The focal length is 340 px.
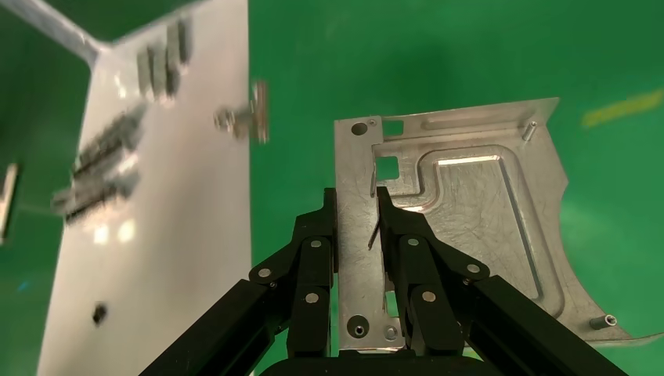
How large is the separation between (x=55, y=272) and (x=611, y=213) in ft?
2.318

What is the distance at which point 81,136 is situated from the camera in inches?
24.62

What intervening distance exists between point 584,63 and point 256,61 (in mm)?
317

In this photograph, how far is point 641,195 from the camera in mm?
244

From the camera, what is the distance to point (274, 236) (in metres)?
0.310

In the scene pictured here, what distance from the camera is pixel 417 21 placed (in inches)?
13.30

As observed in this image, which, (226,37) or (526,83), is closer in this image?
(526,83)

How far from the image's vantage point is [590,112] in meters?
0.268

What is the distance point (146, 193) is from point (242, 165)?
172 mm

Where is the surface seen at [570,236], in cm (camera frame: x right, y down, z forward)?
(17.5, 3.3, 24.9)

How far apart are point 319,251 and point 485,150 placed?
129 mm

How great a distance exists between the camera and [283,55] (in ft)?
1.238

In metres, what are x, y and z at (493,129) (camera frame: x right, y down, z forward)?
(0.094, -0.037, 0.198)

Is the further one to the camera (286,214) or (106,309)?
(106,309)

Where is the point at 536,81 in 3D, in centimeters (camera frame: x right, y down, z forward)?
(17.3, -9.4, 28.6)

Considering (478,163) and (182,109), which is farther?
(182,109)

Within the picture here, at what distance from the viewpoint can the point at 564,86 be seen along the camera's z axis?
0.279m

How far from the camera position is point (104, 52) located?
0.696 metres

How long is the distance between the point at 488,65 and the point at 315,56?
171mm

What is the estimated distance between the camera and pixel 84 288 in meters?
0.496

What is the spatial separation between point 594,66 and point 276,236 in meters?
0.303

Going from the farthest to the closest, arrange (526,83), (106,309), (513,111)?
(106,309) → (526,83) → (513,111)

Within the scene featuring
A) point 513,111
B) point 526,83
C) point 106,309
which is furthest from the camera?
point 106,309
